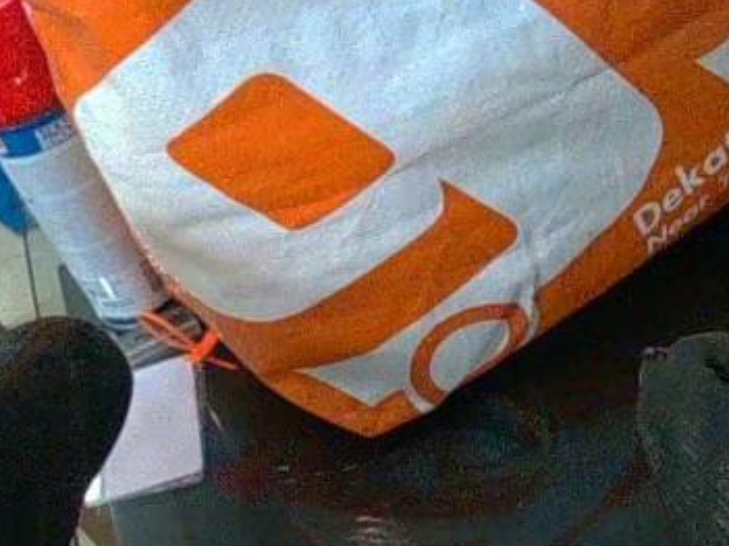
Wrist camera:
When you look at this photo, can you tell me which of the two, the point at 156,148 or the point at 200,299, is positioned farther away from the camera that took it? the point at 200,299
When you look at this photo, can you tell me which of the two, the point at 524,13 or the point at 601,412, is positioned farther away from the camera that took it? the point at 601,412
When you look at this photo, can you tell me which of the two, the point at 464,497 or the point at 3,447, is positioned farther away from the camera that took it? the point at 464,497
Using depth, how far is the point at 200,299 from the point at 601,412? around 17.5 centimeters
